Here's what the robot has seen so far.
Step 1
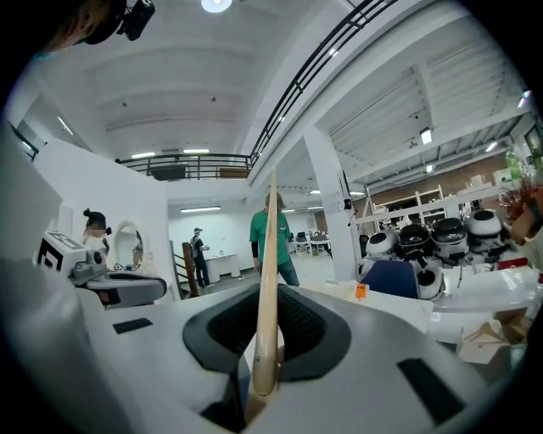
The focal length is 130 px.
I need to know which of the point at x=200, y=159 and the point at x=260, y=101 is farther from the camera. point at x=200, y=159
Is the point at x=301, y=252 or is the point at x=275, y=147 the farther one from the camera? point at x=301, y=252
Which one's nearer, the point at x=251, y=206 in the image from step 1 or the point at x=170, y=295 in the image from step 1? point at x=170, y=295 in the image from step 1
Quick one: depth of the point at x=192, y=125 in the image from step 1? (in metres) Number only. 3.77
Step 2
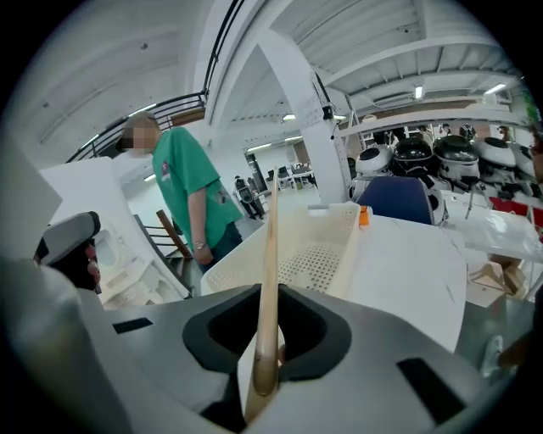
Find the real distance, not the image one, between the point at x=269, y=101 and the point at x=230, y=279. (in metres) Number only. 3.43
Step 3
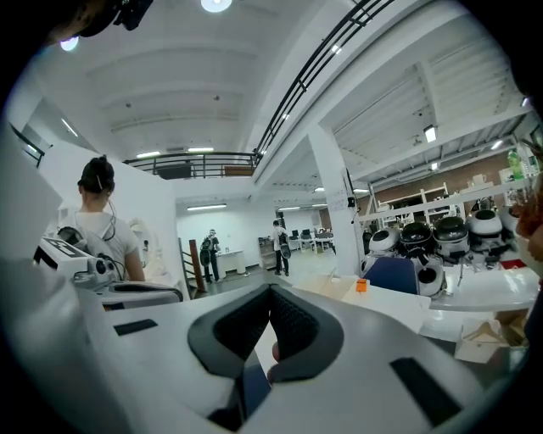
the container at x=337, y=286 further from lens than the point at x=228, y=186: No.
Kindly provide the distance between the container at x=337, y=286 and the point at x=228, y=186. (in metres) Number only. 3.27
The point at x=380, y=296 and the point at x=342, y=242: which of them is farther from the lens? point at x=342, y=242
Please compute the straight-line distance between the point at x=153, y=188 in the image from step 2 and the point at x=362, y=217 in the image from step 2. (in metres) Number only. 4.54
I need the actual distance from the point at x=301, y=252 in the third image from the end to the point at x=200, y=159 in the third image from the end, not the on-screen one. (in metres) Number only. 6.19
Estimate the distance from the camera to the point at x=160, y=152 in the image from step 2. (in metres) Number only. 0.46
